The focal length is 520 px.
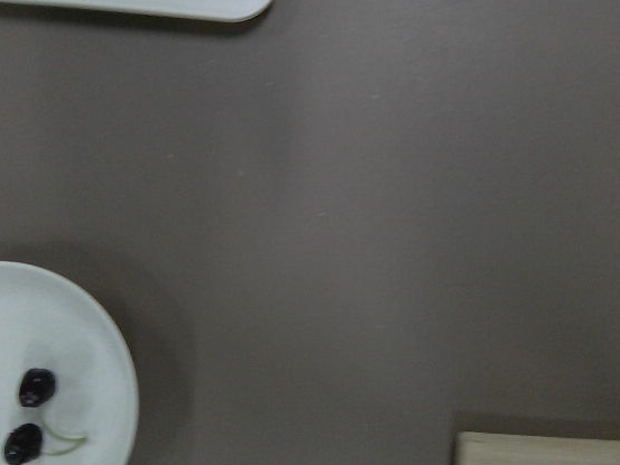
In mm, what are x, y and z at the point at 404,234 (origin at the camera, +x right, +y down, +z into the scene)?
(71, 2, 393)

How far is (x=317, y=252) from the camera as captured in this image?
0.39 meters

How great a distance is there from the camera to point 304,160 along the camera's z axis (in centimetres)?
39.3

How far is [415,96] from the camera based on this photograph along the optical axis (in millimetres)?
395

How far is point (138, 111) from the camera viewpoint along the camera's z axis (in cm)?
39.2

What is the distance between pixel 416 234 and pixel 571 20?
20.5 centimetres

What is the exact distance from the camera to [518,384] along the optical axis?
39.3cm

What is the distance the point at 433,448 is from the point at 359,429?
0.186 feet

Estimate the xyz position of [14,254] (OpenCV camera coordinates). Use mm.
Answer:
(-223, 17, 388)

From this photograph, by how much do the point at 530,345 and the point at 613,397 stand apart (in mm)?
74

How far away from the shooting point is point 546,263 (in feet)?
1.30

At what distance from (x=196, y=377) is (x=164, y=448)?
0.06 meters

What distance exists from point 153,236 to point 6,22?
0.20 metres

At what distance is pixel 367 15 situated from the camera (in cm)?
39.6

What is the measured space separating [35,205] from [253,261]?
0.559ft

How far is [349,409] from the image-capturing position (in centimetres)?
39.0

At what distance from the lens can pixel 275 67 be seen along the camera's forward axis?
0.39 meters

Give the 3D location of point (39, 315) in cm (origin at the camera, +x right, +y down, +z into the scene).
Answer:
(-19.8, 6.1, 37.9)
